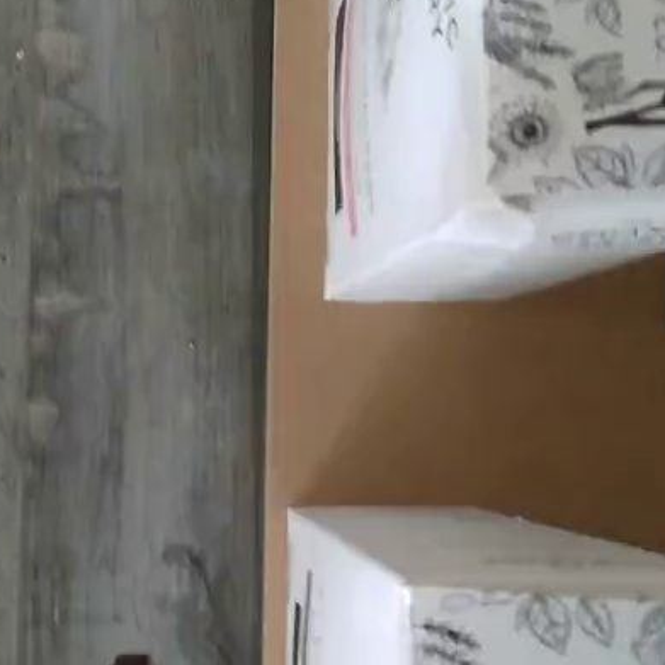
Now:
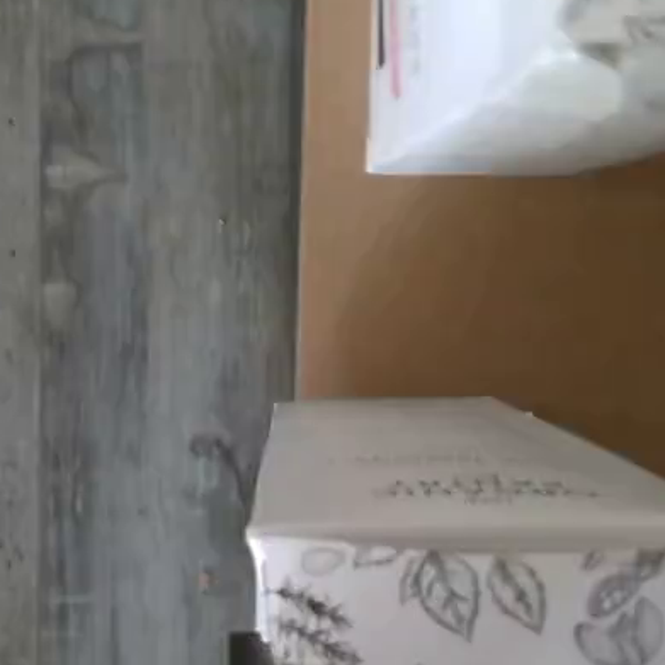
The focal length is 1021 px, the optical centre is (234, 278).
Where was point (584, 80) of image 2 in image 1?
[505, 221]
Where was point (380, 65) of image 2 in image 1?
[337, 209]
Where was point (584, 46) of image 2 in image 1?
[504, 198]
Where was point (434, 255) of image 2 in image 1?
[384, 373]
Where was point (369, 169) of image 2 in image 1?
[328, 296]
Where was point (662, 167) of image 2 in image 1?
[573, 297]
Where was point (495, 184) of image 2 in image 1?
[434, 311]
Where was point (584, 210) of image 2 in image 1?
[510, 333]
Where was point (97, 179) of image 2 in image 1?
[80, 308]
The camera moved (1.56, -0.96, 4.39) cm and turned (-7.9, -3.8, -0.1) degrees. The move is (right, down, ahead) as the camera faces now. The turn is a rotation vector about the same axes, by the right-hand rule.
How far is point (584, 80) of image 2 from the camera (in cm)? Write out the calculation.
Same point in image 1: (505, 221)
Lens distortion: small
Corrected for the turn = (505, 221) rotated by (7.9, 3.8, 0.1) degrees = (585, 76)
Shift in y = 76 - 80 = -4 px, too small to triangulate
Depth ~ 14.7 cm
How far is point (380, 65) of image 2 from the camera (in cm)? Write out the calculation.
Same point in image 1: (337, 209)
Lens distortion: small
Corrected for the turn = (337, 209) rotated by (7.9, 3.8, 0.1) degrees = (409, 64)
Shift in x = 409 - 380 = 29 px
Pixels from centre = 409 - 234 = 175 px
Depth = (focal length * move right - pixels from centre * move ahead) / shift = (1021 * 1.56 - 175 * 4.39) / 29 = (1592.76 - 768.25) / 29 = 824.51 / 29 = 28.4 cm
